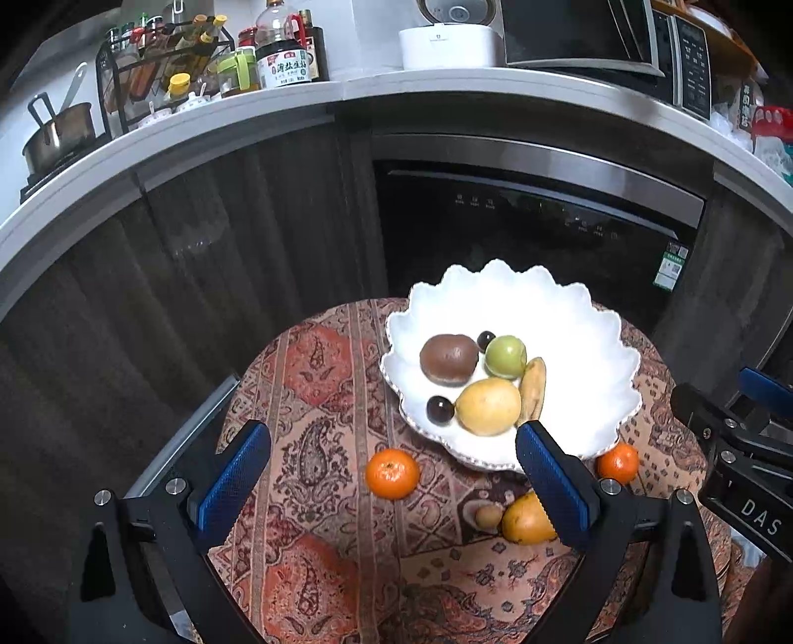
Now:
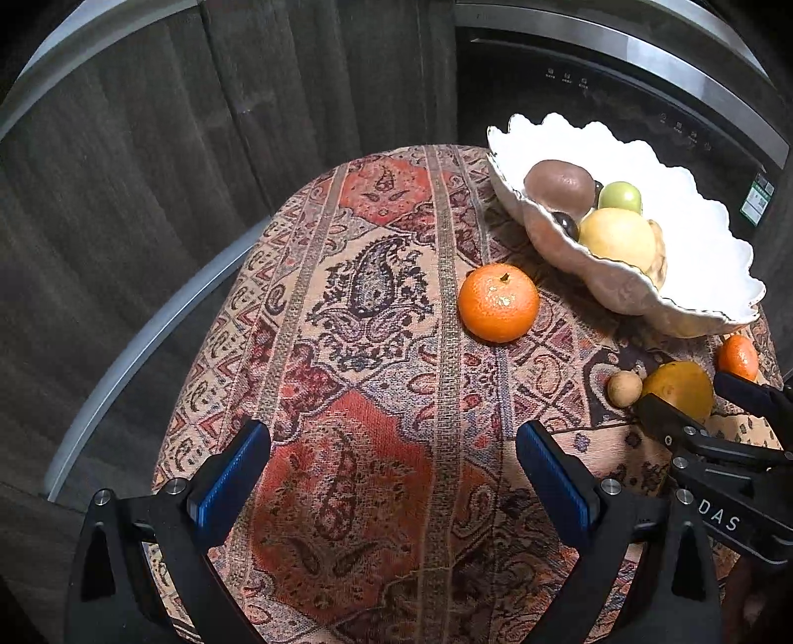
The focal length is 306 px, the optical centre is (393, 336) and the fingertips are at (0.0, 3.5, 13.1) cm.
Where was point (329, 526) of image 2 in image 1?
[306, 608]
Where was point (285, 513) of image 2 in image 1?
[280, 603]
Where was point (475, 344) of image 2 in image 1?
[379, 499]
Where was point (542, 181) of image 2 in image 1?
[431, 359]
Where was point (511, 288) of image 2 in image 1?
[395, 470]
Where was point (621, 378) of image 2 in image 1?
[483, 511]
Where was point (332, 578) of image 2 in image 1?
[311, 635]
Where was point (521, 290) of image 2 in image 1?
[402, 470]
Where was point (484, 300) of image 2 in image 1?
[379, 478]
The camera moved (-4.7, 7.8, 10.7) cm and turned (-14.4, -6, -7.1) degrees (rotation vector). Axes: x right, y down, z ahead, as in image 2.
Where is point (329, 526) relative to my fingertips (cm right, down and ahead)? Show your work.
Match in image 1: (306, 608)
Lens distortion: too large to triangulate
Depth ≈ 12.8 cm
Right of the camera ≈ -3.1 cm
Down from the camera ≈ 9.4 cm
From the fingertips = (right, down, depth) - fingertips = (-3.1, 9.4, 12.8) - (0.0, 3.5, 13.1) = (-3.1, 5.9, -0.3) cm
Between the fingers? no
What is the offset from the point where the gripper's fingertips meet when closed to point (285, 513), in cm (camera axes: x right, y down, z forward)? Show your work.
Match in image 1: (280, 603)
Lens distortion: too large to triangulate
Depth ≈ 13.2 cm
Right of the camera ≈ -5.6 cm
Down from the camera ≈ 9.2 cm
From the fingertips = (right, down, depth) - fingertips = (-5.6, 9.2, 13.2) - (0.0, 3.5, 13.1) = (-5.6, 5.7, 0.1) cm
Between the fingers? no
